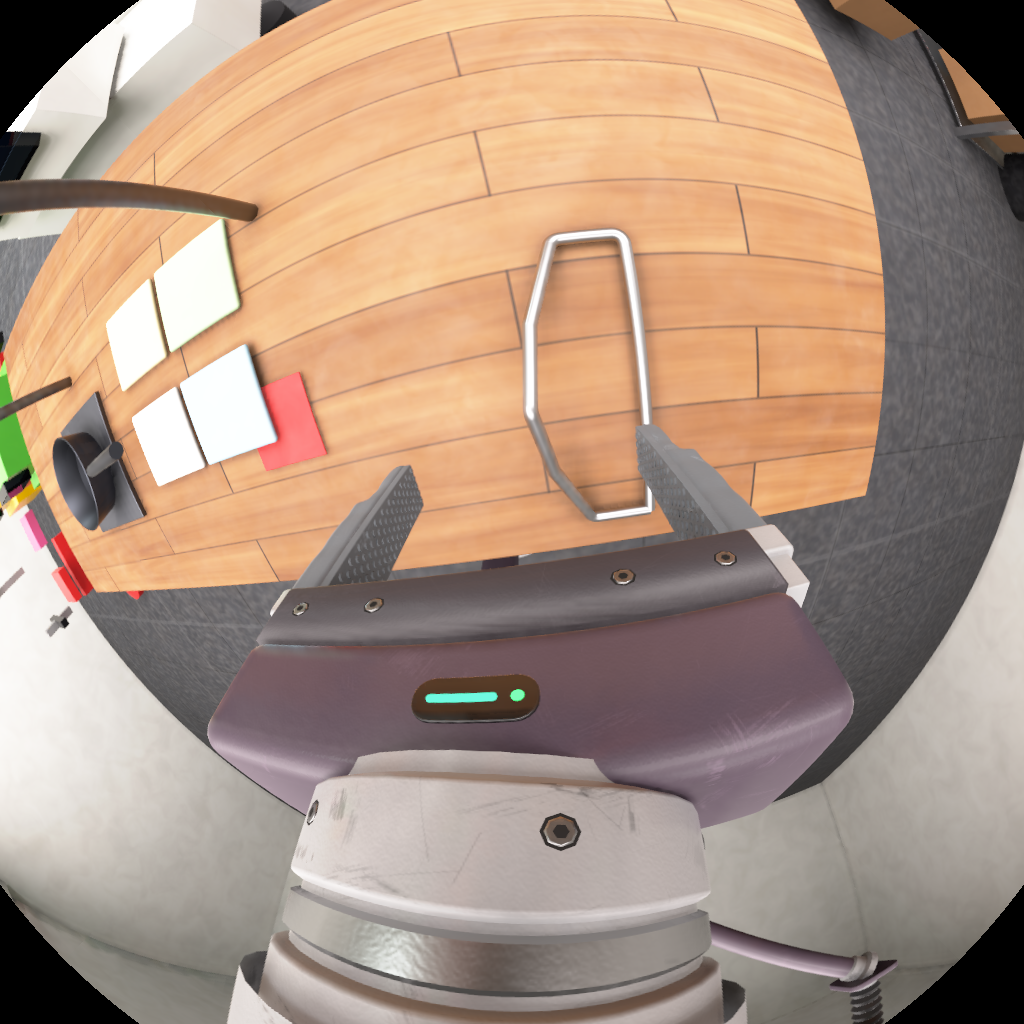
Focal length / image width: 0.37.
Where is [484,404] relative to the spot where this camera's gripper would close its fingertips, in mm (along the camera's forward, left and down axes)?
(146, 31, -74)

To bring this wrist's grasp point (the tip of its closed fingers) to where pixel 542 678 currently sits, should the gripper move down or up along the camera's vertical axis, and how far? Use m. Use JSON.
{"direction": "down", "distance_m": 0.046}

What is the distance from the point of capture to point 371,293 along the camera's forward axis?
282 mm

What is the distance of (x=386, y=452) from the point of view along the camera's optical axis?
14.05 inches

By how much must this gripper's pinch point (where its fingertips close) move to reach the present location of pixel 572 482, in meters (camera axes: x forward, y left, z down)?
(0.149, -0.047, -0.004)

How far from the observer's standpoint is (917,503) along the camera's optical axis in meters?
1.149

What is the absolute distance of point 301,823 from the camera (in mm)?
4291

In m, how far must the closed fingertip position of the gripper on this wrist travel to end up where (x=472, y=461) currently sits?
0.181

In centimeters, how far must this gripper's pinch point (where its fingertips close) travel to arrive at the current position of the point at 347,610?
12.5

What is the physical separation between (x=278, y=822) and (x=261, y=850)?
2.097ft

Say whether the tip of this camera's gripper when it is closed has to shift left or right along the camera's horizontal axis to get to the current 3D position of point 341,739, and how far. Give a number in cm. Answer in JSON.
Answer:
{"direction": "left", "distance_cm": 3.1}

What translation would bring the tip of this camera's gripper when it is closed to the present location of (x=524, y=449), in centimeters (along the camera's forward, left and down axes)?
(16.6, -0.6, -3.6)

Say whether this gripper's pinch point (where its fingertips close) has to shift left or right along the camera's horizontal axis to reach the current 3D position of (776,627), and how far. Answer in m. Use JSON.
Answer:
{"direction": "right", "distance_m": 0.035}

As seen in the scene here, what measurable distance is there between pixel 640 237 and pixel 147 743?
18.687ft

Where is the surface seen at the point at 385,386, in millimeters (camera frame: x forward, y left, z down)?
(324, 116, -115)

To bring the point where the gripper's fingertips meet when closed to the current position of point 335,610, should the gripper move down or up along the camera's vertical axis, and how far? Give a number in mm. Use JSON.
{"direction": "down", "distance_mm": 44}

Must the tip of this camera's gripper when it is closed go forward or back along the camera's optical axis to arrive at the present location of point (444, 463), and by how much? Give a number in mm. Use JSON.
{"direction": "forward", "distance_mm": 176}

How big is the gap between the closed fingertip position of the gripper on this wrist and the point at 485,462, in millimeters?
178

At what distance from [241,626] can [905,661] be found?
195.58 inches

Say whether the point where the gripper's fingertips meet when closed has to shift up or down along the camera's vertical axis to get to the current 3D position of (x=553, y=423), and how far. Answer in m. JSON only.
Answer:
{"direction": "up", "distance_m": 0.058}
